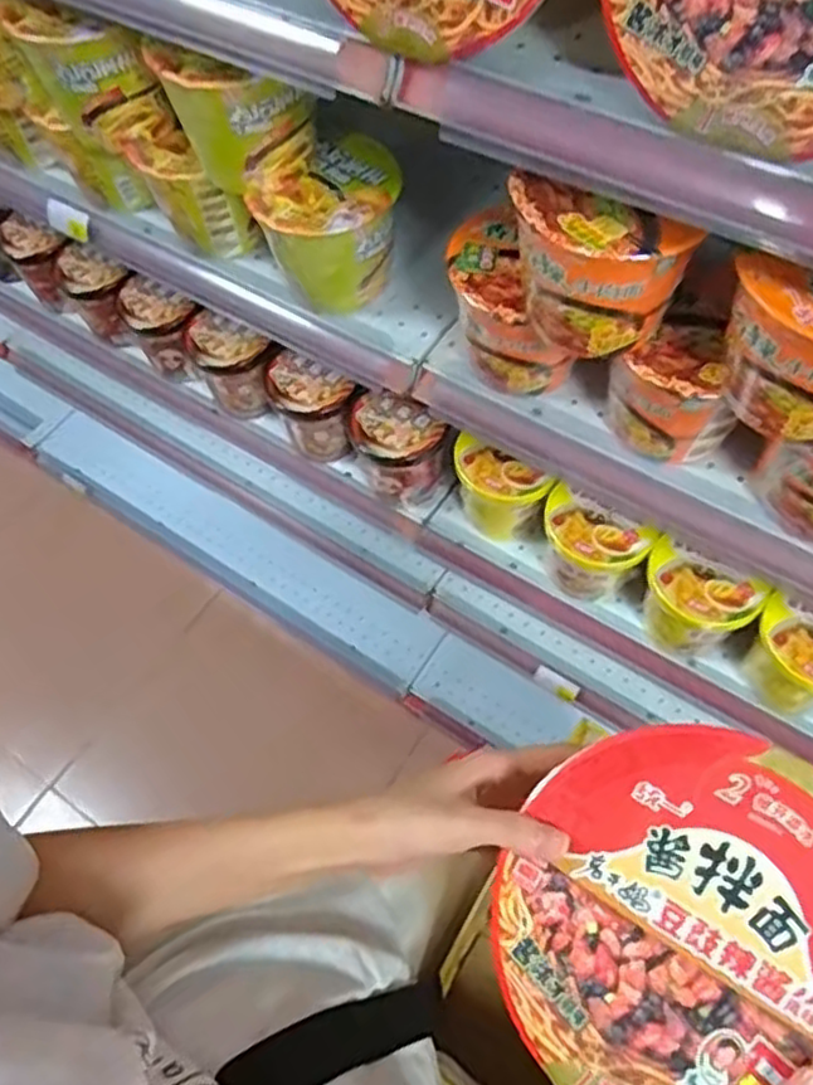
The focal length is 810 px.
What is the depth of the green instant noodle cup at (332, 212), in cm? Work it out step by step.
Edges: (307, 153), (378, 296)
Real span ~ 14.1 cm
Span in the image = sqrt((378 - 307)**2 + (296 - 153)**2) = 160 px
Depth = focal length * real span / span in the image = 810 * 14.1 / 160 = 71.4 cm
